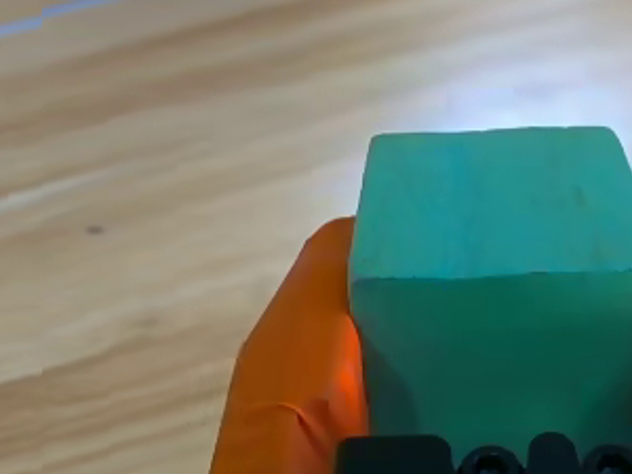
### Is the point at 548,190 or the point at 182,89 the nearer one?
The point at 548,190

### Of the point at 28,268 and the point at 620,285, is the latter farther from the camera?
No

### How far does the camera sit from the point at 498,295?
About 107 mm

